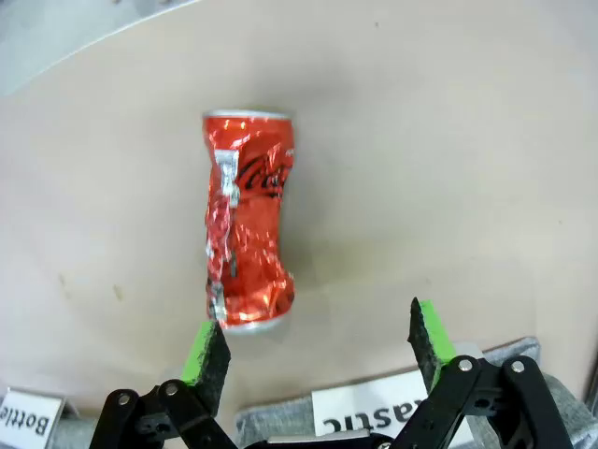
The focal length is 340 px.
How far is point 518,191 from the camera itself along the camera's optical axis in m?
0.213

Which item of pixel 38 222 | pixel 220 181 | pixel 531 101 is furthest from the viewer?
pixel 38 222

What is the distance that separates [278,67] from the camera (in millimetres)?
199

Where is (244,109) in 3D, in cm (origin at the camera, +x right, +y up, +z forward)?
(-3.5, 7.6, 20.5)

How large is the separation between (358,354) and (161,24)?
28.0cm

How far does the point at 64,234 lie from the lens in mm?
224

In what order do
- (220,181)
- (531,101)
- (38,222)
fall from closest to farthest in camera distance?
(220,181) → (531,101) → (38,222)

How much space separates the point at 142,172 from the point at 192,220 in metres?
0.049

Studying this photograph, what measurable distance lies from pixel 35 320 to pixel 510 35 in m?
0.470

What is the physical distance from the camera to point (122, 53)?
0.640ft

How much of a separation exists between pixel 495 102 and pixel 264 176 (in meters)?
0.169

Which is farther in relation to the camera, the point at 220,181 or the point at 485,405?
the point at 220,181

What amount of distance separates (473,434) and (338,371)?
0.114 metres

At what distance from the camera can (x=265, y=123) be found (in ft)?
0.535

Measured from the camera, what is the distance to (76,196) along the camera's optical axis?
21.8cm

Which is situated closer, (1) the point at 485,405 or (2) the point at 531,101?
(1) the point at 485,405

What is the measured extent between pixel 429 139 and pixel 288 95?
9.6cm

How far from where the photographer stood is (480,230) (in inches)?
8.68

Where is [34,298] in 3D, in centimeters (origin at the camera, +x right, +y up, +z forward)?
(-24.3, -6.3, 23.8)

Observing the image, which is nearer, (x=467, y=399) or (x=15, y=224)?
(x=467, y=399)

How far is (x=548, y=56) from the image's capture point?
188mm

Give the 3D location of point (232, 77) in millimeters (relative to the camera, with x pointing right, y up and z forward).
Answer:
(-43, 98, 200)

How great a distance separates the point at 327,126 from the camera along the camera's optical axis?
0.679 ft
